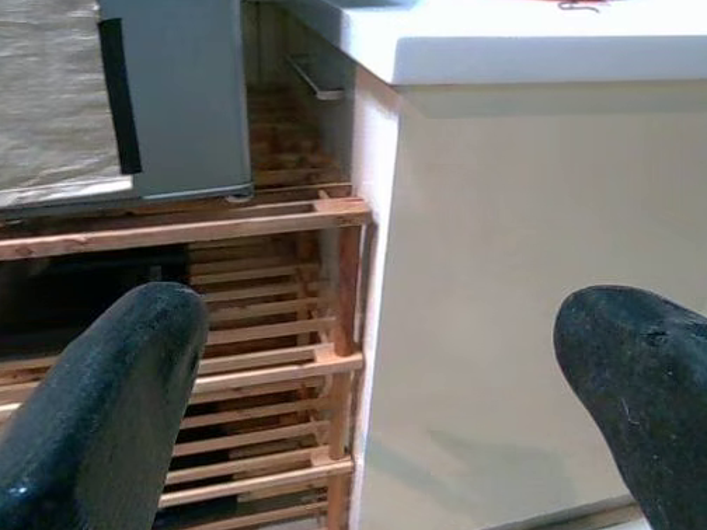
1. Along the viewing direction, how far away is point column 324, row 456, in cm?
Around 74.9 cm.
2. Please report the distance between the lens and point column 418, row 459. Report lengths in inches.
28.5 in or so.
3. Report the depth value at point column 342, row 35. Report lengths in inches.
It's about 19.6 in away.
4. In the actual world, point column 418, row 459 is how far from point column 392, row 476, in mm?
Approximately 42 mm.
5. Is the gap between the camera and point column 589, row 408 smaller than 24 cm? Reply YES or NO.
YES
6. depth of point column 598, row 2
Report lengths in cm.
Somewhere near 61.3 cm.
